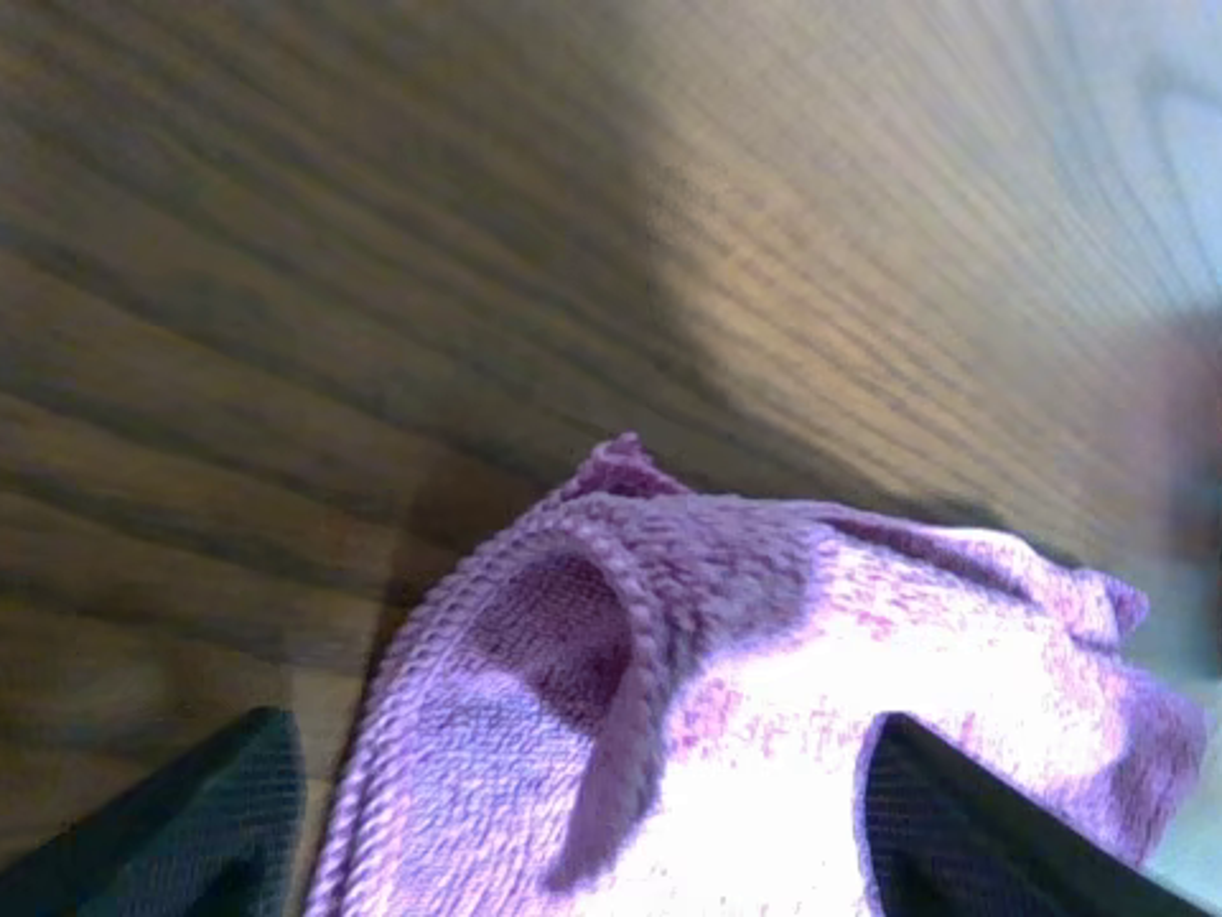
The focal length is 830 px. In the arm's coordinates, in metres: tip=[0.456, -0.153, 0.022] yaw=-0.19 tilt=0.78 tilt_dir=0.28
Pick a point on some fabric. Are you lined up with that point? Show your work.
Fabric: pixel (533, 704)
Spot straight below the gripper: (458, 694)
Error right in the picture ≈ 0.012 m
Error up in the picture ≈ -0.004 m
Picture right, in the arm's axes = (cos(yaw), sin(yaw)) = (cos(-0.19), sin(-0.19)) = (0.982, -0.189)
Picture up, in the arm's axes = (-sin(yaw), cos(yaw)) = (0.189, 0.982)
Move = error right × picture right + error up × picture up = 0.012 × (0.982, -0.189) + (-0.004) × (0.189, 0.982) = (0.011, -0.006) m
Target = tip + move = (0.456, -0.153) + (0.011, -0.006) = (0.467, -0.159) m
Distance to move = √(0.011² + (-0.006)²) = 0.013 m
Lined up (within 0.02 m)? 0.013 < 0.02, so yes
